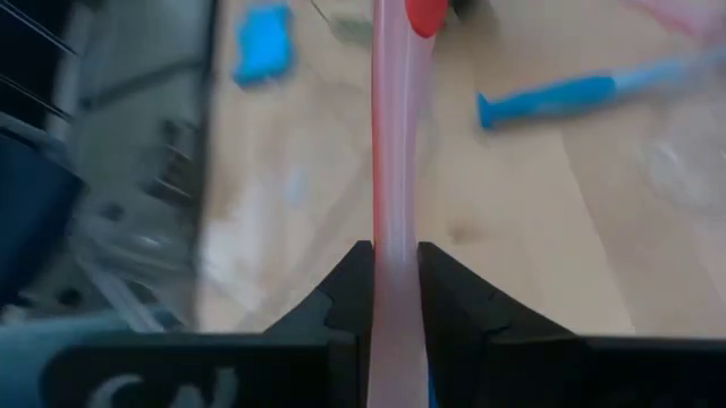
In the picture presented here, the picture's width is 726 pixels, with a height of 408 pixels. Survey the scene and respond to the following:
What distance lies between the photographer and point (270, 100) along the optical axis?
405 millimetres

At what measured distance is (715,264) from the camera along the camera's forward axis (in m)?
0.22

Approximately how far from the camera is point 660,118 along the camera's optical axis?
0.855 feet

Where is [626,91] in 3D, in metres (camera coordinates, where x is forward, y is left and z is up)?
(0.270, -0.196, 0.083)

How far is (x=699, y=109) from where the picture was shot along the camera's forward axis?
25.4cm

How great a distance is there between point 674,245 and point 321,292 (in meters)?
0.26

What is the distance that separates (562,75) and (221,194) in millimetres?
329

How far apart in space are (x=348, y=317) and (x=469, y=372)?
26mm

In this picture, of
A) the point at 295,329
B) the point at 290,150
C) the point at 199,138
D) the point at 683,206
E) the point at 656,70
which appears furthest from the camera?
the point at 199,138

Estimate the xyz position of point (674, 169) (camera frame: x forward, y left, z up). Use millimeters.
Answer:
(245, -210, 23)

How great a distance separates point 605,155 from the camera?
0.865 feet

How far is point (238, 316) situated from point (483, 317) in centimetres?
29.0

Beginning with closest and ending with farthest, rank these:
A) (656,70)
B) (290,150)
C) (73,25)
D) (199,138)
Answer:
(656,70) < (290,150) < (199,138) < (73,25)

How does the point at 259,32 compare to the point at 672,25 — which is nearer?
the point at 672,25

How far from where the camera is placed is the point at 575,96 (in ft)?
0.88

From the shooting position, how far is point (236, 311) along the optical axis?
317 mm

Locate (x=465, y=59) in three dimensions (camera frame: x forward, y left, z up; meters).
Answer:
(0.338, -0.096, 0.132)

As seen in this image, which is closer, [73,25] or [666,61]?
[666,61]

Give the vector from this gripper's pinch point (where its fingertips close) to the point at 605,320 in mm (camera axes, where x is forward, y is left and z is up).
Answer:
(116, -140, -54)

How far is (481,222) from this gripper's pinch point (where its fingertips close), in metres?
0.18

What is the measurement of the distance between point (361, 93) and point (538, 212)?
19.9 centimetres

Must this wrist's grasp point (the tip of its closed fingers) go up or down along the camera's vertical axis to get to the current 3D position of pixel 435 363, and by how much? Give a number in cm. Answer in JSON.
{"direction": "down", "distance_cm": 2.1}

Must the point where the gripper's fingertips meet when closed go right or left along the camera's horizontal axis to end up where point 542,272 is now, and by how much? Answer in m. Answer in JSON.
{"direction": "right", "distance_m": 0.112}

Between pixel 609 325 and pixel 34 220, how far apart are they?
1251 mm

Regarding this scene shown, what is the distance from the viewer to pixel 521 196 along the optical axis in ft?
0.90

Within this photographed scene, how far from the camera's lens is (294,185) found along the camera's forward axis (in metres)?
0.35
